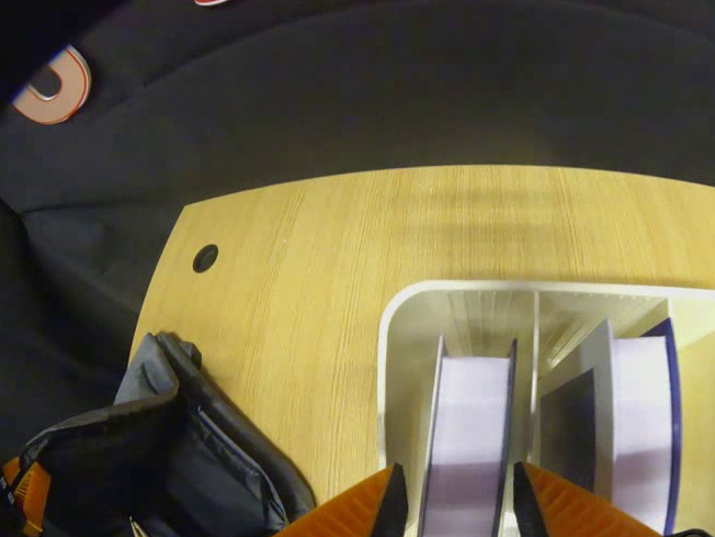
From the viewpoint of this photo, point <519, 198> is 42.2cm away.
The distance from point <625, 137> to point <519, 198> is 17.3cm.
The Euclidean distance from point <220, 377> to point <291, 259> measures 20.3cm.
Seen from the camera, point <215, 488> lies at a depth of 31.6cm.
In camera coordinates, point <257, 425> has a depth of 38.0cm.
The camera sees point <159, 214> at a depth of 68.2cm.
